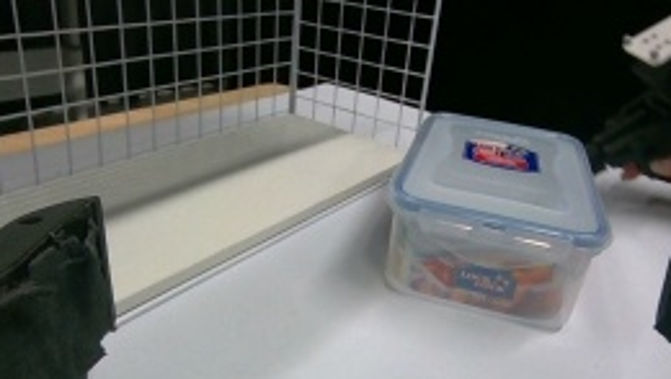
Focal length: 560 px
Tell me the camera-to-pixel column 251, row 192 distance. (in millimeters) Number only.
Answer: 425
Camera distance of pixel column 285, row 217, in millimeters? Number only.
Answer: 395
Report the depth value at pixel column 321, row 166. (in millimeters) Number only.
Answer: 484
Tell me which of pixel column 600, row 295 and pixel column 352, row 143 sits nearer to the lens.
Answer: pixel column 600, row 295
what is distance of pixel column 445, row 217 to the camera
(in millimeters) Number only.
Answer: 317
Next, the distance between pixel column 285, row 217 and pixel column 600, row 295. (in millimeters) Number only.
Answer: 218
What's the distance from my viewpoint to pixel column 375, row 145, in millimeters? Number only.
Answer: 540
